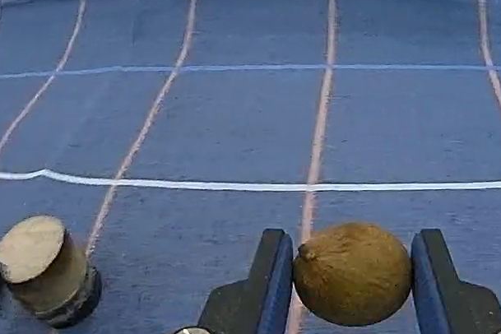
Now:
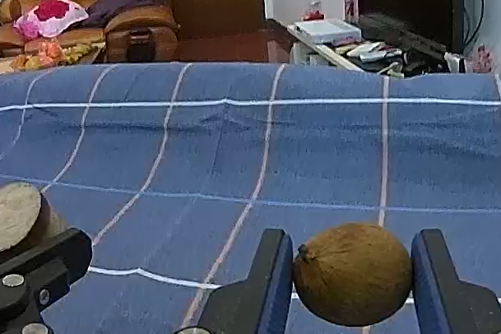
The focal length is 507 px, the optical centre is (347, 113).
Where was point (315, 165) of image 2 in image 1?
[251, 20]
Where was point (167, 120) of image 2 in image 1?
out of view
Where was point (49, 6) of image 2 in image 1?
out of view
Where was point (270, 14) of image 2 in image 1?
out of view
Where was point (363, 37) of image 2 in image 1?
out of view
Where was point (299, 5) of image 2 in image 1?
out of view
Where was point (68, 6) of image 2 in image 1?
out of view
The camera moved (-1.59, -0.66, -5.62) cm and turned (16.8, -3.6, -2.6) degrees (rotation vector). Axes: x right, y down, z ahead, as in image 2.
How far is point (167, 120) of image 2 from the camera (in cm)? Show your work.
Same point in image 1: out of view, so can't triangulate
Depth ≈ 39.3 cm
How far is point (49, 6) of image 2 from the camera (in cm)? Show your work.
Same point in image 1: out of view, so can't triangulate
Depth ≈ 302.5 cm
